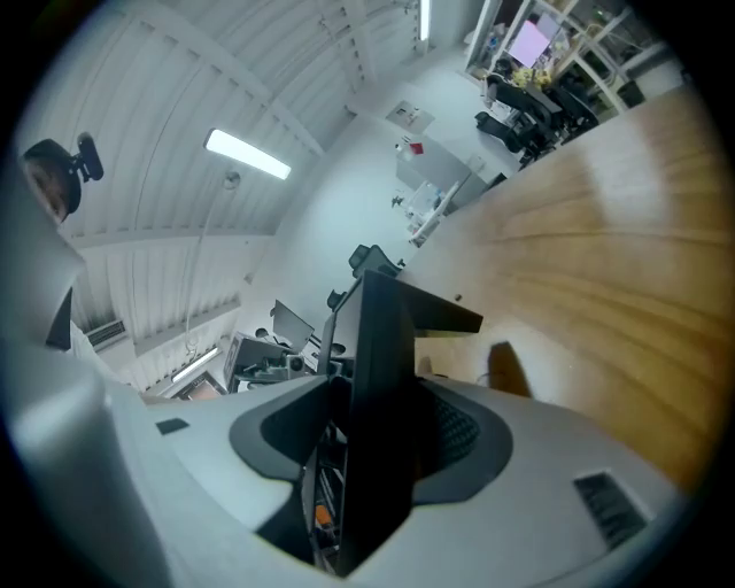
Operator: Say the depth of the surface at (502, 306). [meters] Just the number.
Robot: 0.144
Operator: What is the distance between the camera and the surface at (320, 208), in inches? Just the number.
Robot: 99.4
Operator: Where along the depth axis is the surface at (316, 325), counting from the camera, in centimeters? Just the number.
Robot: 302.0
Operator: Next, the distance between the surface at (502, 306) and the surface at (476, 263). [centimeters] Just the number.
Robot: 12.0
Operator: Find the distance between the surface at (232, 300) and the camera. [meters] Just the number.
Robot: 3.144
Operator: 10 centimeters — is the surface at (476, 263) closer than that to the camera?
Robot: No.
